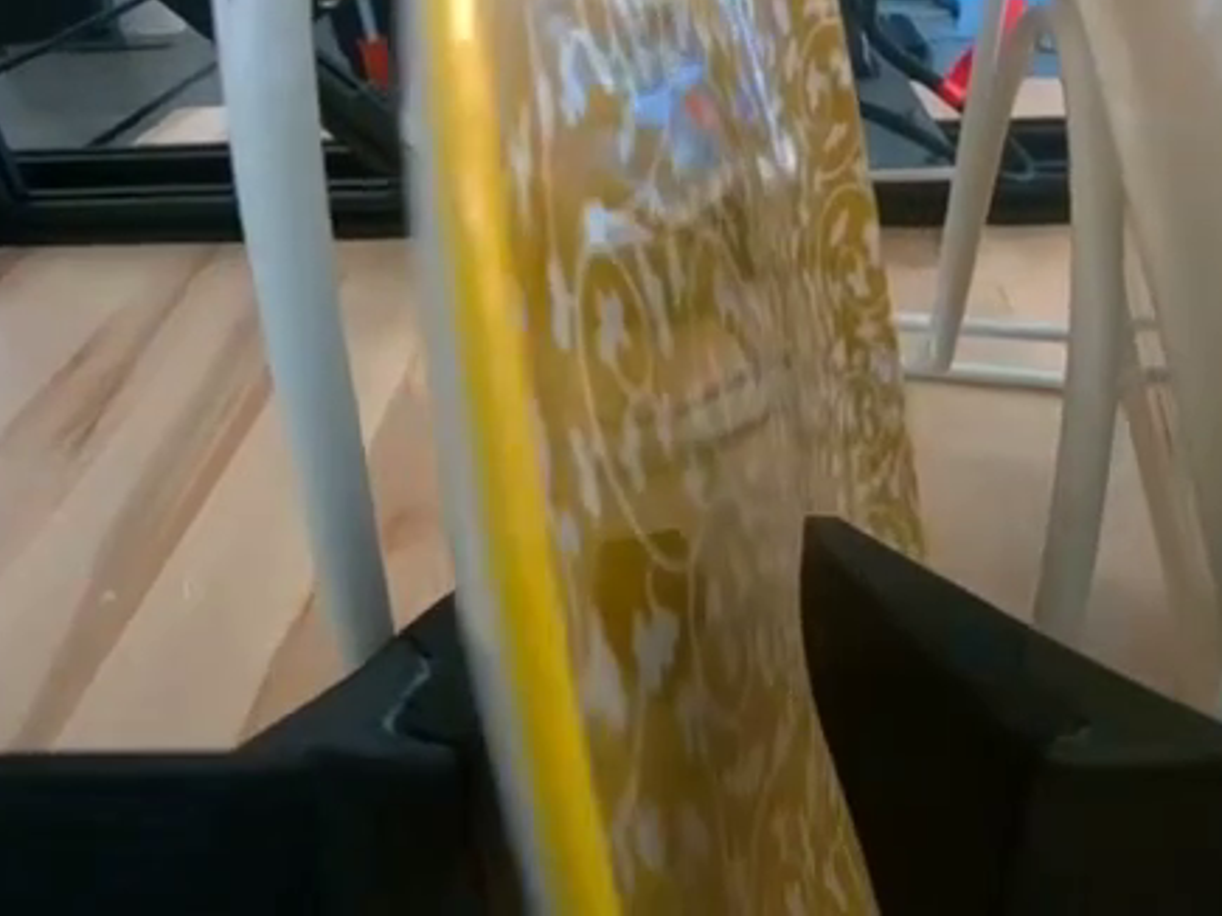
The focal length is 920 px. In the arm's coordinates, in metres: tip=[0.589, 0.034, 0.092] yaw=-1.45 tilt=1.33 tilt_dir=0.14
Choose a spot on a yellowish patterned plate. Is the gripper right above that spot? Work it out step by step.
Yellowish patterned plate: at (692, 271)
Going straight down, the gripper lands at: (718, 554)
Offset right in the image ≈ -0.002 m
Offset up in the image ≈ 0.012 m
Image right, in the arm's axes = (cos(yaw), sin(yaw)) = (cos(-1.45), sin(-1.45)) = (0.121, -0.993)
Image up, in the arm's axes = (-sin(yaw), cos(yaw)) = (0.993, 0.121)
Move = offset right × image right + offset up × image up = -0.002 × (0.121, -0.993) + 0.012 × (0.993, 0.121) = (0.012, 0.003) m
Goal = tip + move = (0.589, 0.034) + (0.012, 0.003) = (0.601, 0.037) m
Distance to move = √(0.012² + 0.003²) = 0.012 m
Lined up (within 0.02 m)? 0.012 < 0.02, so yes
